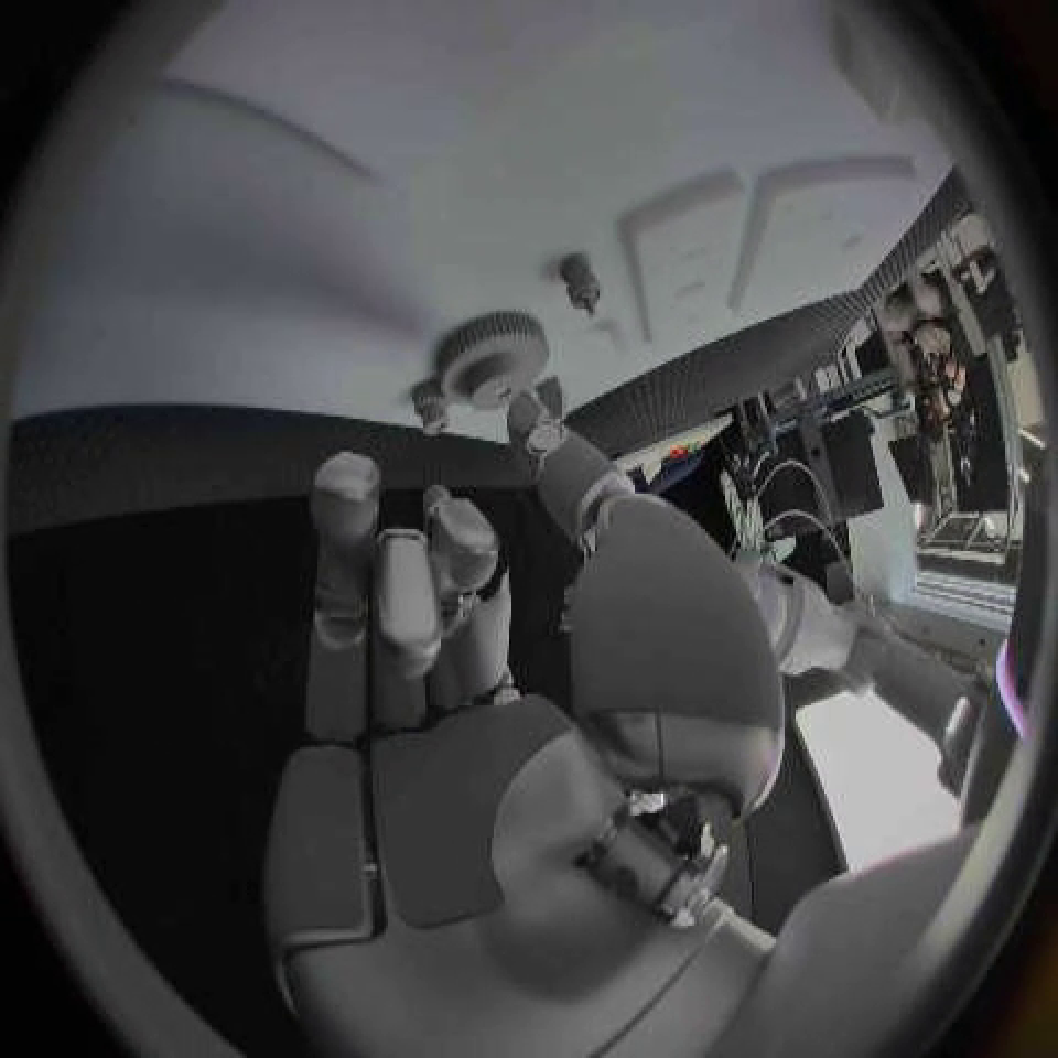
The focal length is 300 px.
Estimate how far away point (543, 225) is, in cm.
8.3
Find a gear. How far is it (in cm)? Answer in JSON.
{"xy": [492, 355], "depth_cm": 12.9}
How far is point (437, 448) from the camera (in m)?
0.262
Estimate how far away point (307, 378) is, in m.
0.106
